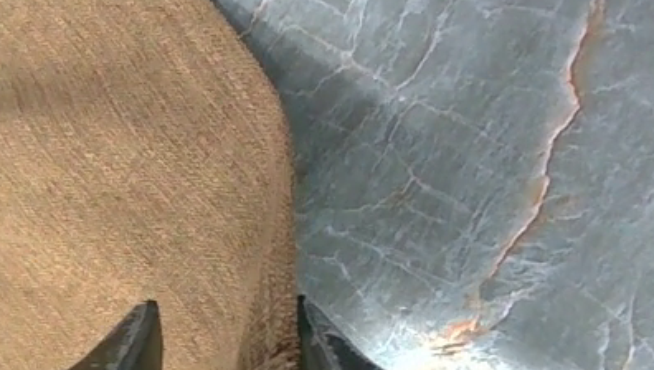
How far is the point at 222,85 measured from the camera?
17.5cm

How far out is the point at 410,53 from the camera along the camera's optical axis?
158 millimetres

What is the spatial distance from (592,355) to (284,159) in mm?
79

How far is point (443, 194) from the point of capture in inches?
6.32

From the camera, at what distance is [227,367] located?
0.183 m

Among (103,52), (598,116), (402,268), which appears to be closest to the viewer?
(598,116)

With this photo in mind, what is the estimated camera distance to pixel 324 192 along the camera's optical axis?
0.562ft

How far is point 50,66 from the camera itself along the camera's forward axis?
0.193 metres

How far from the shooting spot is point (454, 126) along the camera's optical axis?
15.7cm

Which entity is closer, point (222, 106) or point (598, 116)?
point (598, 116)

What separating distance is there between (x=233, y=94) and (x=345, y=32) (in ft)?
0.102

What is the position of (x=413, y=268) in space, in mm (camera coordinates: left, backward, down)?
(-19, -166, 19)

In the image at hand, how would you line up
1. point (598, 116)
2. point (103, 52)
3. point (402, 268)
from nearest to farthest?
point (598, 116) < point (402, 268) < point (103, 52)

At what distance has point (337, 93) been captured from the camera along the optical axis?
16.6 cm

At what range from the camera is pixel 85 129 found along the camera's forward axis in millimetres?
187

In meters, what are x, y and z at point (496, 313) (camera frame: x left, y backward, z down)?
(-0.036, -0.160, 0.028)

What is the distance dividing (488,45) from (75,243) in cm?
12.0

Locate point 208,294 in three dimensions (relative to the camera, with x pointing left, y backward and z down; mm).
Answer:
(31, -185, 29)

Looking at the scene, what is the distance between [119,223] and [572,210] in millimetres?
111

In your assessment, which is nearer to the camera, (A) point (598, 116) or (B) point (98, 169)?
(A) point (598, 116)

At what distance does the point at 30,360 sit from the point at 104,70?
0.102 m
